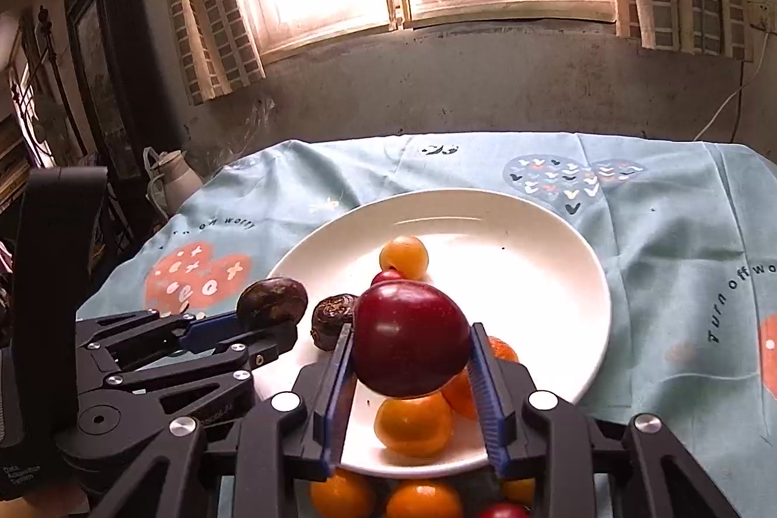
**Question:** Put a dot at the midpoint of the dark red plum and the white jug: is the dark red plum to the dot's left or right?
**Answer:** right

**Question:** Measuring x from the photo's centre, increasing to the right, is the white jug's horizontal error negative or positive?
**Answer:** negative

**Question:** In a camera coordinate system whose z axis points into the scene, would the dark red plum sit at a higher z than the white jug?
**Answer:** no

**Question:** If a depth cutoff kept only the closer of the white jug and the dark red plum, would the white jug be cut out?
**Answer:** yes

